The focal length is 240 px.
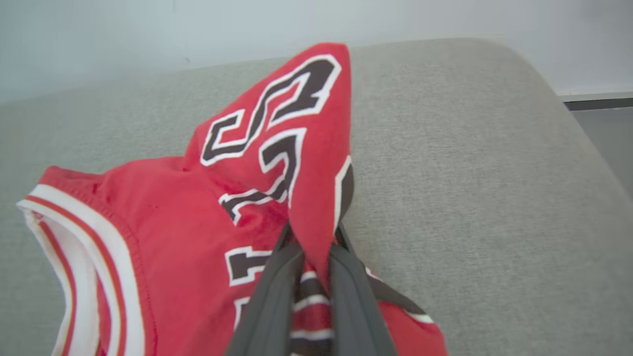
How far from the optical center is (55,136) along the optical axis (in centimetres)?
26.8

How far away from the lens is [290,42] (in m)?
0.468

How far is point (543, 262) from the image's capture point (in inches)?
6.32

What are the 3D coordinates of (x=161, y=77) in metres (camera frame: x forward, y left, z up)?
(0.289, 0.186, 0.120)

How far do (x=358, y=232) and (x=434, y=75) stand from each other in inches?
6.87

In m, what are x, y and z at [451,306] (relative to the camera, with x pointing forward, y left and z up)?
(0.153, -0.087, -0.083)

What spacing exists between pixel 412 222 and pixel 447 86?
140mm

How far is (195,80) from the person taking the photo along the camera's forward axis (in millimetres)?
273

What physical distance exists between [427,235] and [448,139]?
8.6 centimetres

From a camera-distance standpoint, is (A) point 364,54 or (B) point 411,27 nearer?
(A) point 364,54

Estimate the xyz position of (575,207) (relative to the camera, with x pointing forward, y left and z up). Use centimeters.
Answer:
(17.4, -19.5, -2.3)

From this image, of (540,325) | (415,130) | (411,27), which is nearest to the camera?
(540,325)

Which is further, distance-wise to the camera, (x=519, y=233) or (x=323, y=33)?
(x=323, y=33)

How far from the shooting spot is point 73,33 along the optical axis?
416 mm

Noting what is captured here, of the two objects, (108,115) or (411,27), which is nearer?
(108,115)

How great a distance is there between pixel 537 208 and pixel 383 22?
1.330 feet

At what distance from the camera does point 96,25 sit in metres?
0.410

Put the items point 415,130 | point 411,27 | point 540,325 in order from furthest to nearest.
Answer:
point 411,27 → point 415,130 → point 540,325

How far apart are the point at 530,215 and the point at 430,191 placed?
0.241 ft

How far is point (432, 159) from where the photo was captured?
0.642ft

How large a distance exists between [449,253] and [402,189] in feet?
0.177

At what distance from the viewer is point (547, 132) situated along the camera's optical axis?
0.667 ft

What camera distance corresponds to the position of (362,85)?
0.785 ft
